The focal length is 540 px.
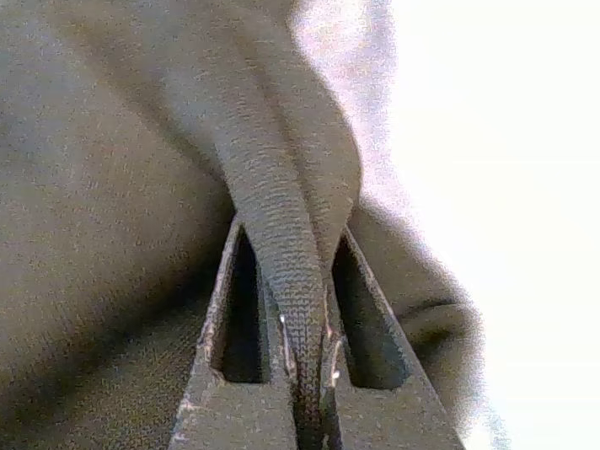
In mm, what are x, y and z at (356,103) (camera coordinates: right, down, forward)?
(21, -48, 217)

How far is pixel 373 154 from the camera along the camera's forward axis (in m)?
0.211

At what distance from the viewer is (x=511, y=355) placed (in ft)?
0.634

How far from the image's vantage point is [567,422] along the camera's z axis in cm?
18.8

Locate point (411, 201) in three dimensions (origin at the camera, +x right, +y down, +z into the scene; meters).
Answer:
(0.041, -0.008, 0.206)

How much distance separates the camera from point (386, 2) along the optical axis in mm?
229

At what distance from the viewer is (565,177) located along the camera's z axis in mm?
212

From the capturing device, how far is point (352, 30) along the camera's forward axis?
8.86 inches

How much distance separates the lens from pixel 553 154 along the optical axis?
0.214 meters

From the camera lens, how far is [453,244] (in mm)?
202

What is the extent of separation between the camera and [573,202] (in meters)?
0.210
